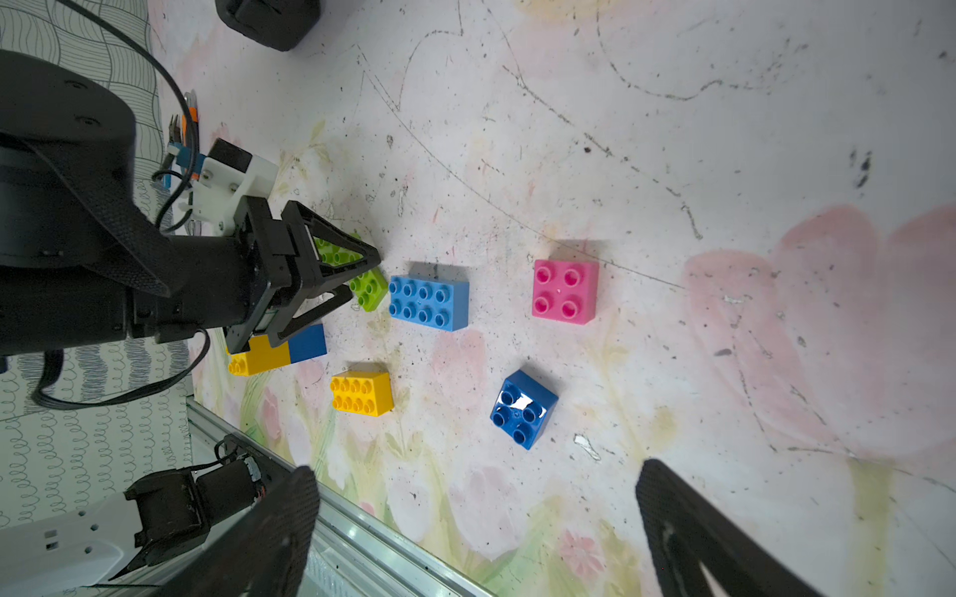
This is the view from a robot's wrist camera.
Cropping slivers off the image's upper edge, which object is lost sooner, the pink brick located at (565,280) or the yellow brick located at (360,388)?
the pink brick
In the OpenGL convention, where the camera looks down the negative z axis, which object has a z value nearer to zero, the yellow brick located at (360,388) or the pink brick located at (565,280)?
the pink brick
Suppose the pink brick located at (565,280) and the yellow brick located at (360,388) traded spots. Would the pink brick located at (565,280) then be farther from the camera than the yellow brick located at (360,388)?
yes
